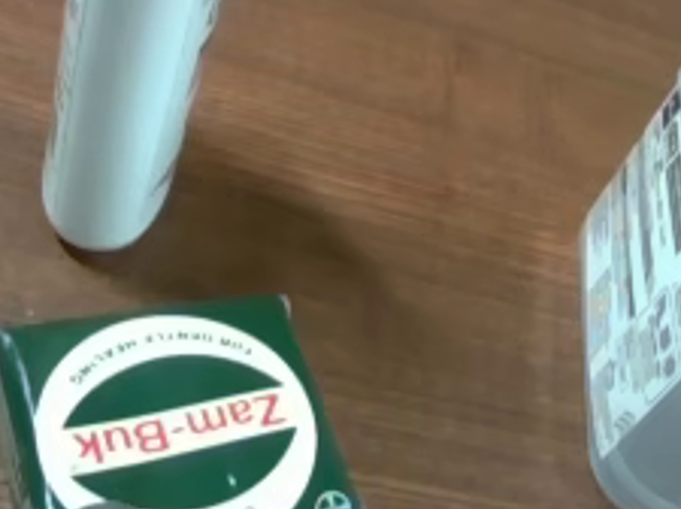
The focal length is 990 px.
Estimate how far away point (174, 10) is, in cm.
18.7
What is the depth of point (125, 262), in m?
0.248
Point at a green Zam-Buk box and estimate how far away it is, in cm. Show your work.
Location: (183, 489)
Endpoints: (14, 492), (332, 431)
Size in pixels = √((332 − 14)² + (492 − 431)²) = 324 px
Real size ≈ 6.2 cm
Depth = focal length × real size ÷ size in pixels = 990 × 6.2 ÷ 324 = 18.9 cm
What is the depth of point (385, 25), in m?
0.344
